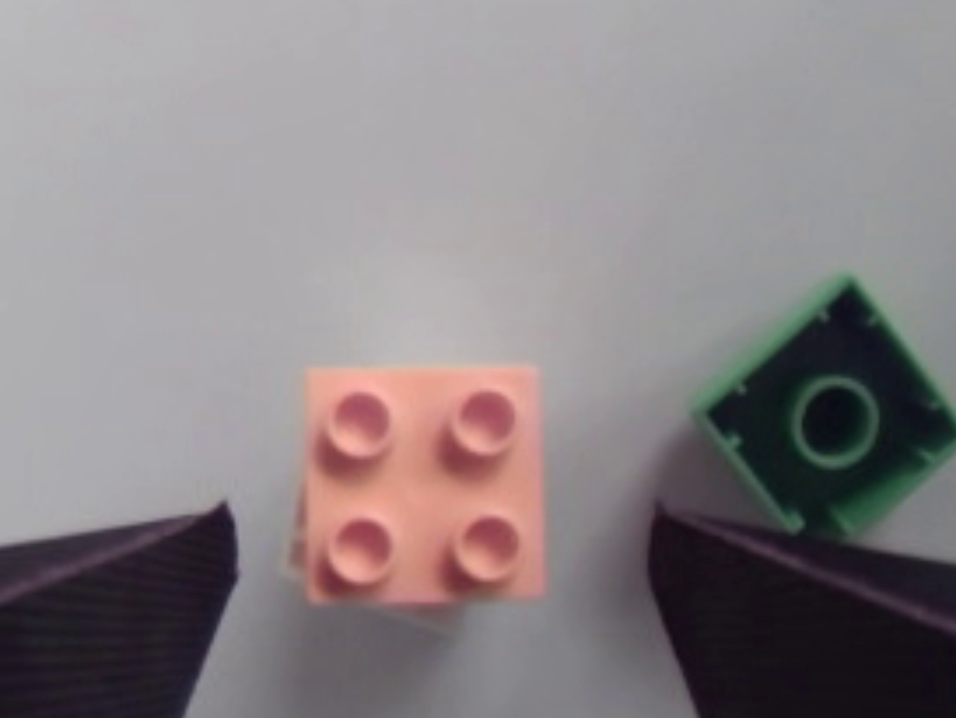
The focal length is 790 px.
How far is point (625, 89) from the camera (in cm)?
13.3
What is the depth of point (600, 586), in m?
0.14
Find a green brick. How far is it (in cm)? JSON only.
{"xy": [835, 425], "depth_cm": 10.8}
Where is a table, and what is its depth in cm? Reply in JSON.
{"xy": [400, 36], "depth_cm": 14.4}
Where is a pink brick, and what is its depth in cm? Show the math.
Pixel: (418, 481)
Edge pixels: (302, 488), (544, 488)
Apparent size = 544 - 302 = 242 px
Actual size ~ 3.1 cm
Distance = focal length * actual size / apparent size = 790 * 3.1 / 242 = 10.1 cm
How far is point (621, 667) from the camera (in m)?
0.13
